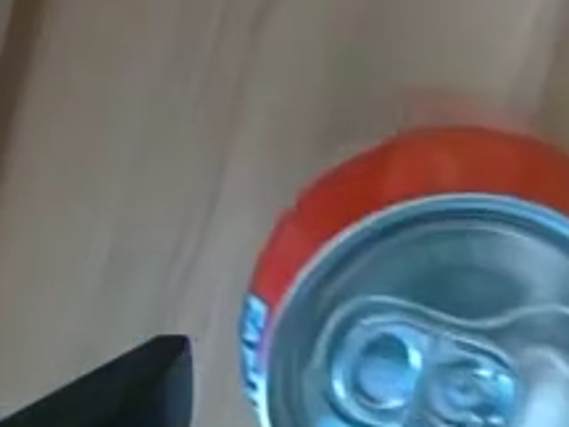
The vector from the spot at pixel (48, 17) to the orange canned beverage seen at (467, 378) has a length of 168 mm.
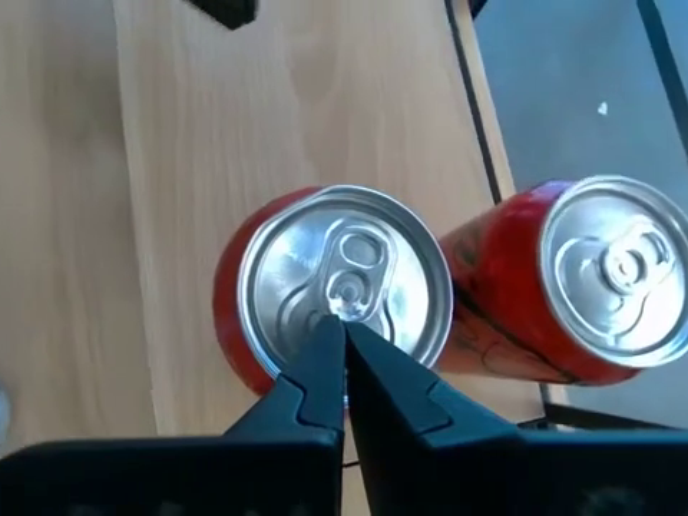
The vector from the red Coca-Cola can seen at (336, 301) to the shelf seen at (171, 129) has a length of 169 mm.
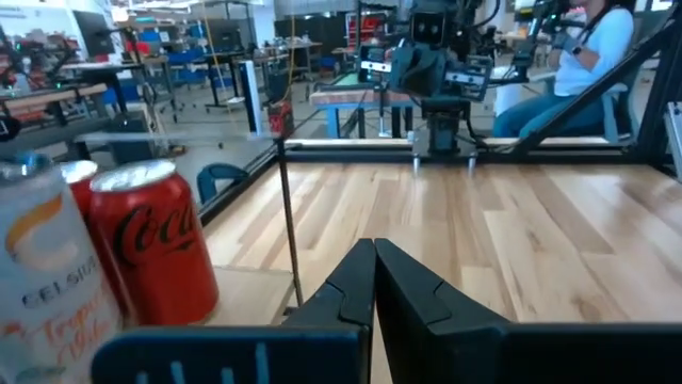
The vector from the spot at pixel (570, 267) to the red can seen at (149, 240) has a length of 412 mm.
